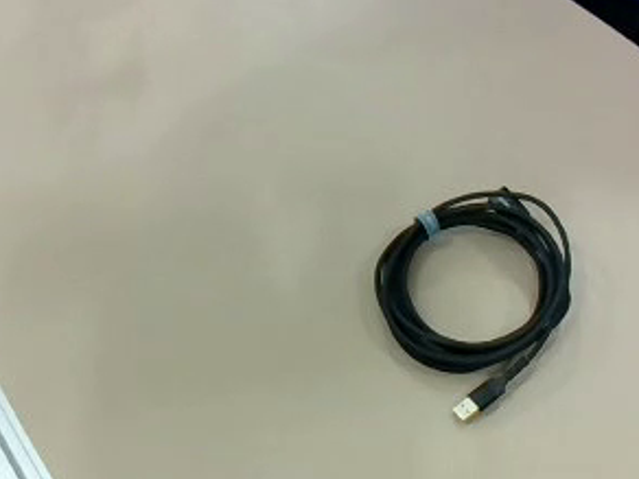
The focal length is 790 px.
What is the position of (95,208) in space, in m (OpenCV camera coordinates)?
(-0.176, -0.026, 0.605)

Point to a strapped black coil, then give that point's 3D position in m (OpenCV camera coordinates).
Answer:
(471, 281), at (0.106, 0.028, 0.541)

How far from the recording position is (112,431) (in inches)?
19.56

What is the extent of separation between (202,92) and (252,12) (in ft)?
0.371

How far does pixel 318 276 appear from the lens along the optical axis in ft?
1.816

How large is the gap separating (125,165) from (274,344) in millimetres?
211

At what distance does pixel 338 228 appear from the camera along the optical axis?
22.65 inches

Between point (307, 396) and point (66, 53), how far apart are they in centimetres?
42.5

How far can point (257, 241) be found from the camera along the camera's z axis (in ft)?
1.883

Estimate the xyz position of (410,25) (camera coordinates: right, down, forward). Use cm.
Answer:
(8.1, -19.7, 70.0)

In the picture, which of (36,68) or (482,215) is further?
(36,68)

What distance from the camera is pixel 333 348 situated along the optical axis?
520mm

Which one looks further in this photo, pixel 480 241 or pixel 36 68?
pixel 36 68

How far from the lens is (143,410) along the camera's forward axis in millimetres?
504

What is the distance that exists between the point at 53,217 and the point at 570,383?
407mm

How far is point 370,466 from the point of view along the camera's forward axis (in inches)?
18.53

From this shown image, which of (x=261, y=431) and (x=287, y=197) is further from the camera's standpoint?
(x=287, y=197)

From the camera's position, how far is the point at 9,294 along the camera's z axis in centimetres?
56.6
